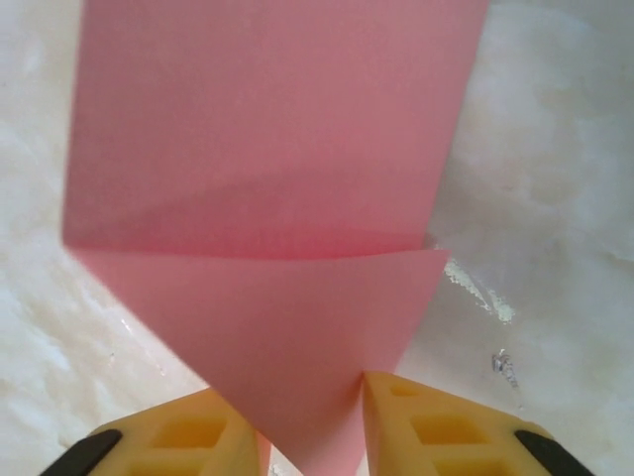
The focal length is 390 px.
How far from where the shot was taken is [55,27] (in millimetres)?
103

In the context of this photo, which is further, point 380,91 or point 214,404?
point 380,91

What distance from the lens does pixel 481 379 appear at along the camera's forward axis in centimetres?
11.9

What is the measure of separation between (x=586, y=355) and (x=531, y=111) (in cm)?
7.5

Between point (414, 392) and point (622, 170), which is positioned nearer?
point (414, 392)

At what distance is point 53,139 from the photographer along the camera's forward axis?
109mm

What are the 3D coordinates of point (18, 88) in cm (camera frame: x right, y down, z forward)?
(-8.2, -4.2, 10.6)

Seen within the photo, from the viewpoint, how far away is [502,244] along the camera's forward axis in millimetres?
111

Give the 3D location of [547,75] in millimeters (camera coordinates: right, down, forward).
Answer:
(60, -44, 101)

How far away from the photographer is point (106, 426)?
0.216 ft

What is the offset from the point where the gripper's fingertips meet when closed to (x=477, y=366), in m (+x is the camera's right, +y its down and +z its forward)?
(0.049, 0.003, 0.025)

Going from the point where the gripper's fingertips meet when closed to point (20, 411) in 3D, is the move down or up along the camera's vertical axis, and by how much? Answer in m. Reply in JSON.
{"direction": "down", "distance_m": 0.020}

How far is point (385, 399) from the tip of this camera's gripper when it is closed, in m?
0.023

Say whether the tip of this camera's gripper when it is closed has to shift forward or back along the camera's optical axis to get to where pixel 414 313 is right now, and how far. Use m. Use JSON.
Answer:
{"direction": "forward", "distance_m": 0.019}

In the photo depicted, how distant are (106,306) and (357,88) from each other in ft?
0.320

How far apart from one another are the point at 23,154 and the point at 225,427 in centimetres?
9.9

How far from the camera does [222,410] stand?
0.233 feet

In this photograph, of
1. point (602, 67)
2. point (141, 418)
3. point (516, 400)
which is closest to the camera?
point (141, 418)

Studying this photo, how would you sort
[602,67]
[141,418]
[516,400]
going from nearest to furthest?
[141,418] < [602,67] < [516,400]

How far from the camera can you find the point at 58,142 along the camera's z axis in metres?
0.109

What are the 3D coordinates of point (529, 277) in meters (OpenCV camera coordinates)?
(0.062, 0.010, 0.112)

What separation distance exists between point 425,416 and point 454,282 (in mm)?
52

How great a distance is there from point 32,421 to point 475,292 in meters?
0.149

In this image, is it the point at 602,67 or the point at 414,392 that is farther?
the point at 602,67

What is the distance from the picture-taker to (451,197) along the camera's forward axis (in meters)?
0.108

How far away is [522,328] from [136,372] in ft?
0.394

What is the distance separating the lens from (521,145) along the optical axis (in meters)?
0.105
